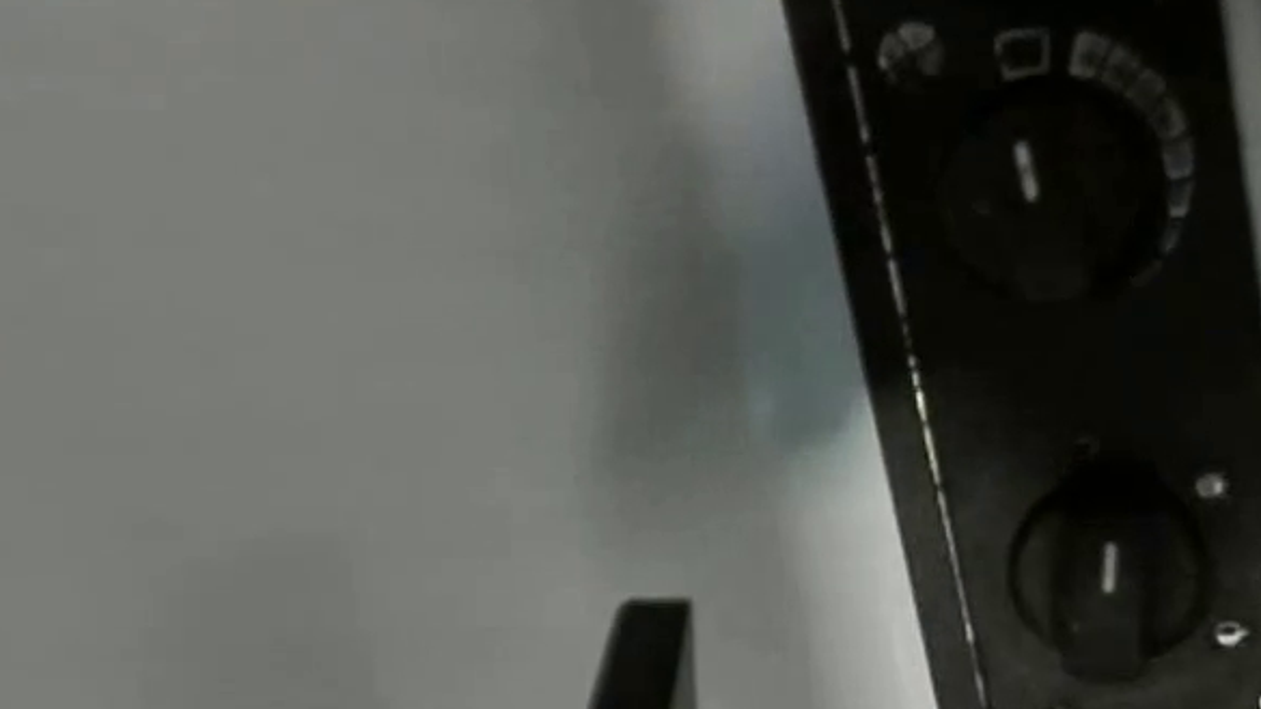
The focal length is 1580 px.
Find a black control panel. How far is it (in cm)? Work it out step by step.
Pixel: (1113, 360)
Opposite edges: (842, 262), (1244, 196)
Size in pixels = √((1244 − 842)² + (262 − 196)²) = 407 px
True size ≈ 4.9 cm
Depth = focal length × true size ÷ size in pixels = 1580 × 4.9 ÷ 407 = 19.0 cm
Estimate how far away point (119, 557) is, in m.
0.136
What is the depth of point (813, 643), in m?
0.209
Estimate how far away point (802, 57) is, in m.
0.189
